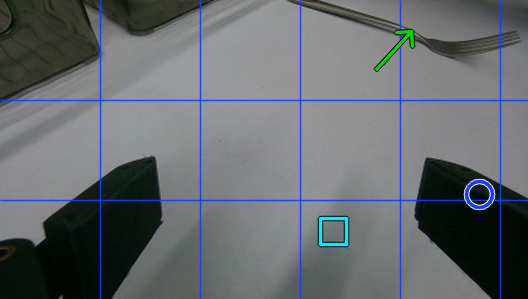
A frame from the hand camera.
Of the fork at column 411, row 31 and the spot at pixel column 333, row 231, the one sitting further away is the fork at column 411, row 31.
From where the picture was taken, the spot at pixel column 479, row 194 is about 2.5 inches away.
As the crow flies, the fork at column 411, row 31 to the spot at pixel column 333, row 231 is 8.2 inches.
